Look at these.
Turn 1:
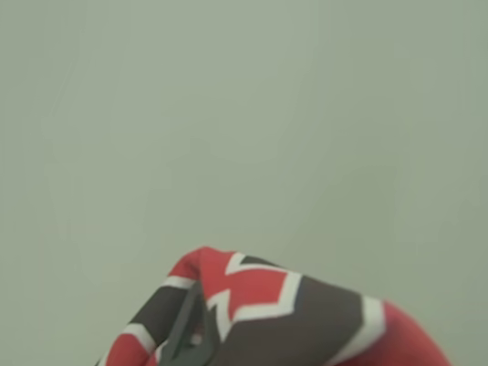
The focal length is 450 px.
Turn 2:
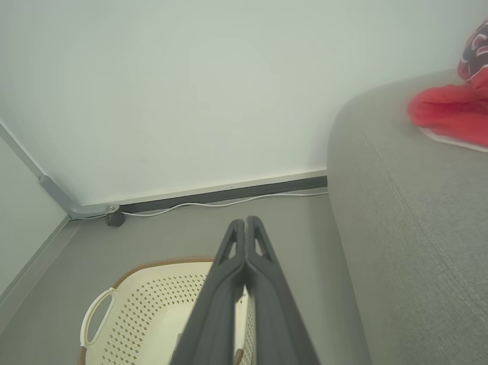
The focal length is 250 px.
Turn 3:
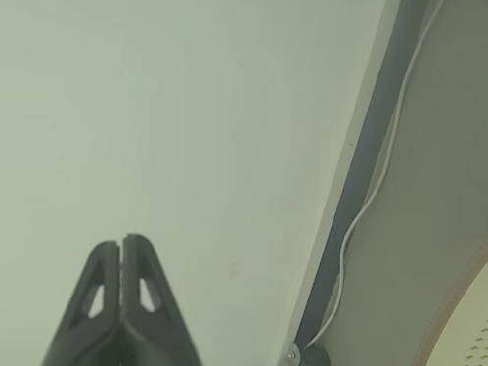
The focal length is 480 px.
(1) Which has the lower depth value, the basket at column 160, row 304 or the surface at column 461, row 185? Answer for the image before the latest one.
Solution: the surface at column 461, row 185
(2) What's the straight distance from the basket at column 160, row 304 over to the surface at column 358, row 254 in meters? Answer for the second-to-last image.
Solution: 0.469 meters
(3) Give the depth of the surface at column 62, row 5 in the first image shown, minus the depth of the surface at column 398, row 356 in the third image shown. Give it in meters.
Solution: -0.375 meters
